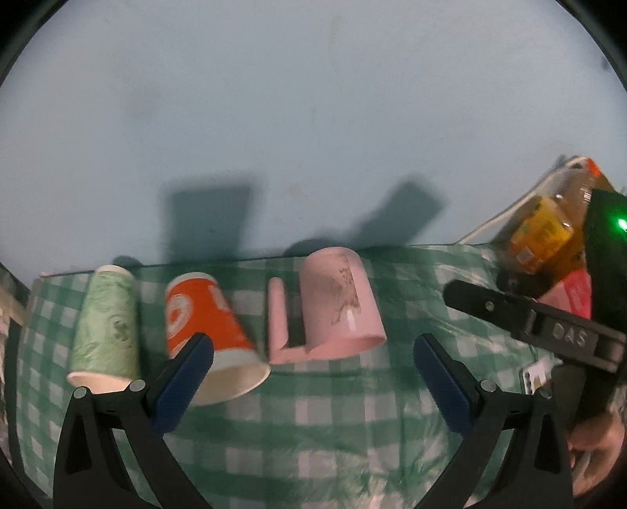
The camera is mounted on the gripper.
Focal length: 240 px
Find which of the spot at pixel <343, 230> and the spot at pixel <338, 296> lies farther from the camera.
The spot at pixel <343, 230>

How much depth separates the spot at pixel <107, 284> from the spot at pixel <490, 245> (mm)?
192 mm

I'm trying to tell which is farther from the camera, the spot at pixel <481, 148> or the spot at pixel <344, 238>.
The spot at pixel <344, 238>

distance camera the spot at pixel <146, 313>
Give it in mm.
242 mm

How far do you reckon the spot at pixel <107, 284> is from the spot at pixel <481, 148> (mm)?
458 mm

